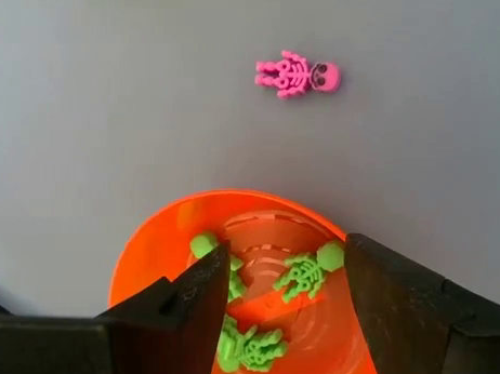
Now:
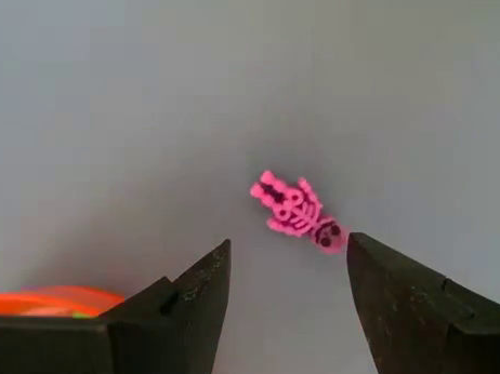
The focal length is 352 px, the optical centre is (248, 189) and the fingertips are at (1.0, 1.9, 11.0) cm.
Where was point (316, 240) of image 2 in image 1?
[314, 84]
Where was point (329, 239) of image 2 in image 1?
[323, 78]
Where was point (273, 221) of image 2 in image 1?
[279, 91]
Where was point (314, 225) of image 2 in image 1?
[307, 75]
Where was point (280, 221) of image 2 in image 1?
[284, 88]
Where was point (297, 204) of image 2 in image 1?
[287, 70]
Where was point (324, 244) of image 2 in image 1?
[320, 84]
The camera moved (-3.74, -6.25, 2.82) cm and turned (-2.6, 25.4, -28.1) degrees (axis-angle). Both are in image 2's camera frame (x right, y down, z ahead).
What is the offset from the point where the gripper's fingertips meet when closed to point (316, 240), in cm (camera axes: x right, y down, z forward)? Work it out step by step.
Same point in image 1: (314, 84)
Lens distortion: small
Corrected for the turn = (314, 84) rotated by (2.6, -25.4, 28.1) degrees = (208, 74)
Disparity in y = 74 − 240 = -166 px
Pixels from centre = 74 − 189 = -115 px
Depth = (focal length × move down − pixels from centre × move ahead) / disparity = (352 × (-6.25) − (-115) × 2.82) / (-166) = (-2200 − (-324.3)) / (-166) = -1875.7 / (-166) = 11.3 cm
Right of the camera = (x − centre x) × depth / focal length = (316 − 248) × 11.3 / 352 = 2.2 cm
Down from the camera = (y − centre y) × depth / focal length = (240 − 189) × 11.3 / 352 = 1.6 cm
From the fingertips = (right, down, depth) − fingertips = (2.2, 1.6, 11.3) − (1.0, 1.9, 11.0) = (1.2, -0.3, 0.3) cm
Between the fingers? yes
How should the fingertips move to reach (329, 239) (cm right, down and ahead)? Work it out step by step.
Same point in image 1: (323, 78)
Lens distortion: small
Corrected for the turn = (323, 78) rotated by (2.6, -25.4, 28.1) degrees = (218, 74)
Disparity in y = 74 − 239 = -165 px
Pixels from centre = 74 − 189 = -115 px
Depth = (focal length × move down − pixels from centre × move ahead) / disparity = (352 × (-6.25) − (-115) × 2.82) / (-165) = (-2200 − (-324.3)) / (-165) = -1875.7 / (-165) = 11.4 cm
Right of the camera = (x − centre x) × depth / focal length = (329 − 248) × 11.4 / 352 = 2.6 cm
Down from the camera = (y − centre y) × depth / focal length = (239 − 189) × 11.4 / 352 = 1.6 cm
From the fingertips = (right, down, depth) − fingertips = (2.6, 1.6, 11.4) − (1.0, 1.9, 11.0) = (1.6, -0.3, 0.4) cm
Between the fingers? maybe
